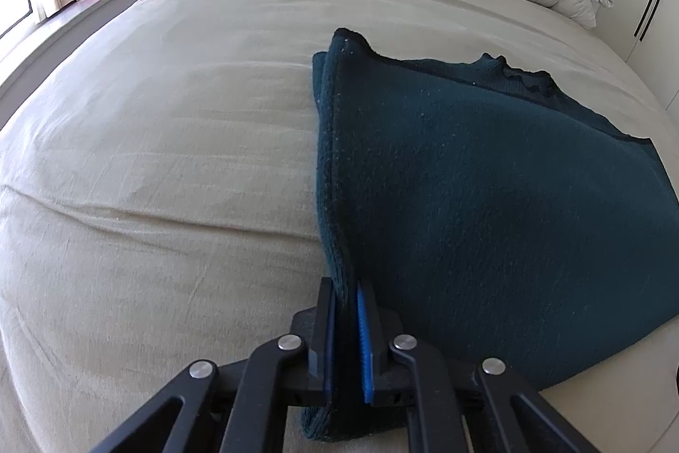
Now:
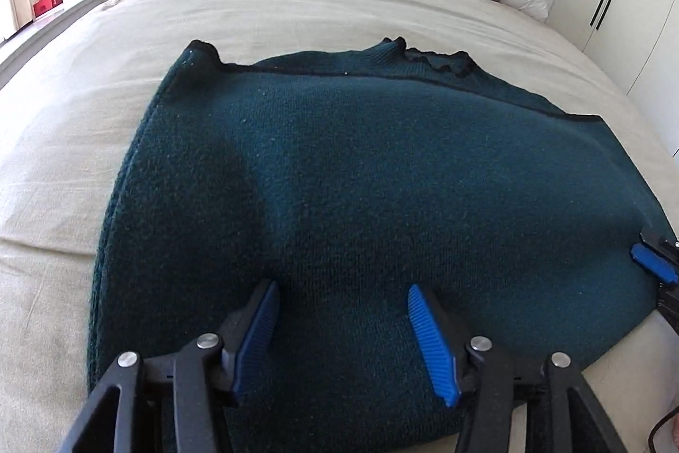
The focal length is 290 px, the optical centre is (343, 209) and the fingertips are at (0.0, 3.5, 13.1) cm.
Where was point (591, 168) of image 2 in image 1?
[645, 186]
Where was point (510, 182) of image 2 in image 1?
[598, 194]
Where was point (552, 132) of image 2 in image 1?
[617, 152]
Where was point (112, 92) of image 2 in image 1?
[243, 72]
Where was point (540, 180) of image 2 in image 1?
[615, 194]
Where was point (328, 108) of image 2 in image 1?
[482, 117]
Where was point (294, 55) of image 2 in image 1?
[422, 61]
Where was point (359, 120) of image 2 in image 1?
[504, 130]
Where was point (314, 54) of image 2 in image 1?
[437, 63]
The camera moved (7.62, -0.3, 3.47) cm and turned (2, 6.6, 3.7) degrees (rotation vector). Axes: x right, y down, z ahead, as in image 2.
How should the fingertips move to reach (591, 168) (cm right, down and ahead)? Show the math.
Match in image 1: (645, 186)
Lens distortion: too large to triangulate
Depth by eye ≈ 17.9 cm
Right of the camera ≈ 21.2 cm
Down from the camera ≈ -3.5 cm
Offset = (right, down, depth) − fingertips = (21.2, -3.5, 17.9) − (0.0, 3.5, 13.1) = (21.2, -7.0, 4.8) cm
Between the fingers? no
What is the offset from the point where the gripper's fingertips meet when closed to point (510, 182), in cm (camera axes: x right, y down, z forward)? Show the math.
Match in image 1: (598, 194)
Lens distortion: too large to triangulate
Depth by eye ≈ 14.7 cm
Right of the camera ≈ 9.6 cm
Down from the camera ≈ -1.6 cm
Offset = (right, down, depth) − fingertips = (9.6, -1.6, 14.7) − (0.0, 3.5, 13.1) = (9.6, -5.1, 1.6) cm
Between the fingers? no
